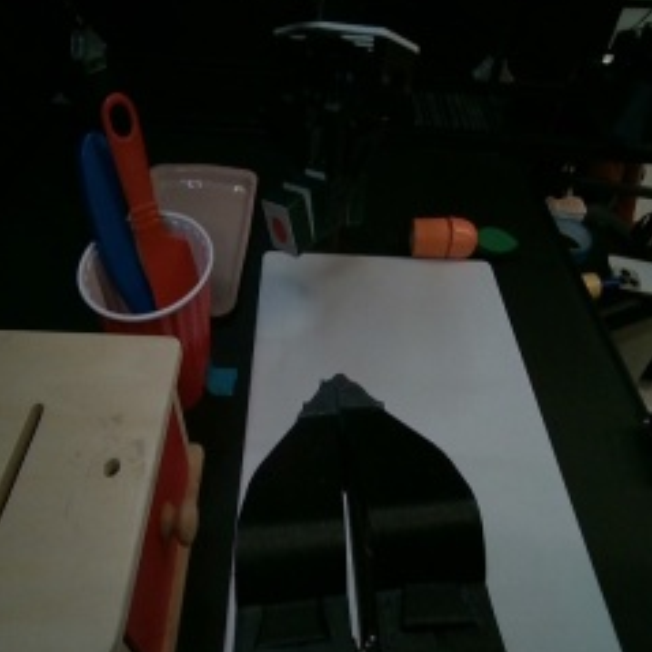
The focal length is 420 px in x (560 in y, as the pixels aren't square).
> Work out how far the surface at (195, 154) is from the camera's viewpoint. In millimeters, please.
621 millimeters
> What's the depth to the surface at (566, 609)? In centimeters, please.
30.6 centimeters
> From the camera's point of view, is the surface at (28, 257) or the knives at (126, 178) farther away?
The surface at (28, 257)
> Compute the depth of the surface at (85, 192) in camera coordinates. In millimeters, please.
309 millimeters
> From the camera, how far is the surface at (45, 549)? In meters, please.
0.197 meters
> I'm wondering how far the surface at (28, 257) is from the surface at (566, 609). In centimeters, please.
59.4 centimeters
